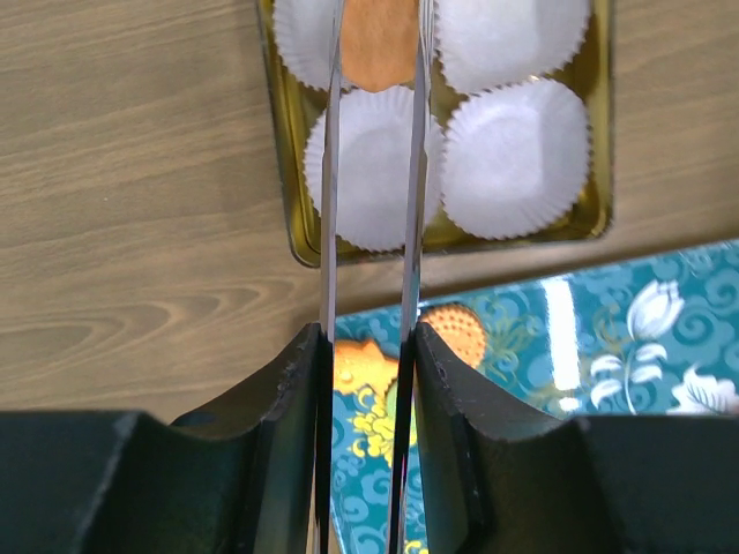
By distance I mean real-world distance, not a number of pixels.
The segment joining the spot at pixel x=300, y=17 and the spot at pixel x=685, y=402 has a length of 34.3 centimetres.
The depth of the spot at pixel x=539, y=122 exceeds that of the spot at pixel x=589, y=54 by 3.4 centimetres.
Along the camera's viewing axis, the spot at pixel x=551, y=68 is 23.9 centimetres out.
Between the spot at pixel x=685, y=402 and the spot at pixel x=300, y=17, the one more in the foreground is the spot at pixel x=300, y=17.
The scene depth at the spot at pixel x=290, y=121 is 23.9 centimetres.
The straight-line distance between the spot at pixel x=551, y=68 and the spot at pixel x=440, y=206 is 9.3 centimetres.
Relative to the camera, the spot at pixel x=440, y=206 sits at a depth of 25.9 centimetres.
